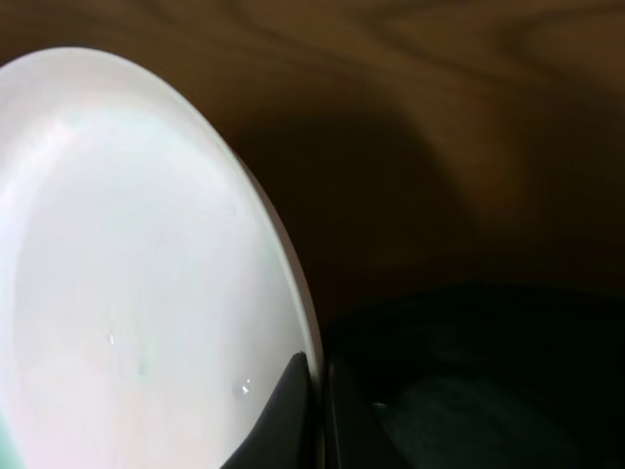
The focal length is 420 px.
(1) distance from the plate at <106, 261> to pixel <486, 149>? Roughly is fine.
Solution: 0.21 meters.
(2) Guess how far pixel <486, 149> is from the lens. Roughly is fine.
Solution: 0.25 meters.
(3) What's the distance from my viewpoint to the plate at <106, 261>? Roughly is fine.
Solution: 0.14 meters.
